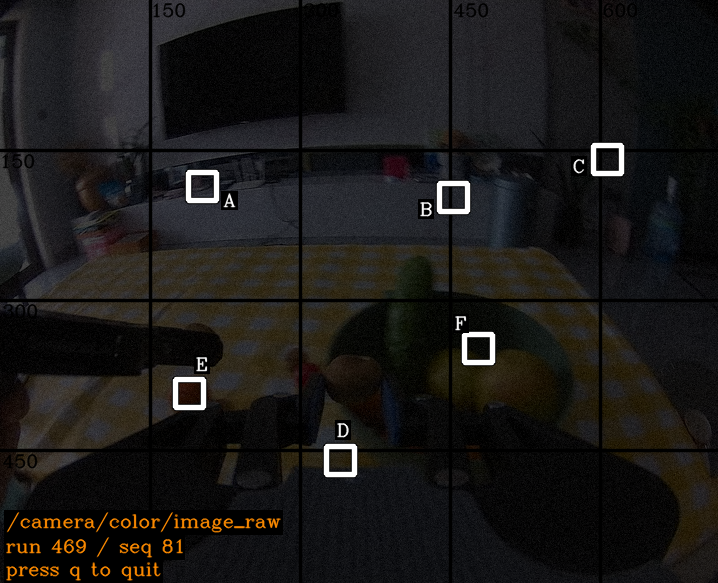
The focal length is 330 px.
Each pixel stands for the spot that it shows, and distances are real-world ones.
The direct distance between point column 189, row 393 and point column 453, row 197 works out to 1696 mm.
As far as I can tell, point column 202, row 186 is 1960 mm from the camera.
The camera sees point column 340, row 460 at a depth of 261 mm.
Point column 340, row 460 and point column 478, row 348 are 174 mm apart.
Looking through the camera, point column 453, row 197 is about 1693 mm away.
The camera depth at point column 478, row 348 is 325 mm.
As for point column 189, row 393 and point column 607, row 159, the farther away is point column 607, row 159.
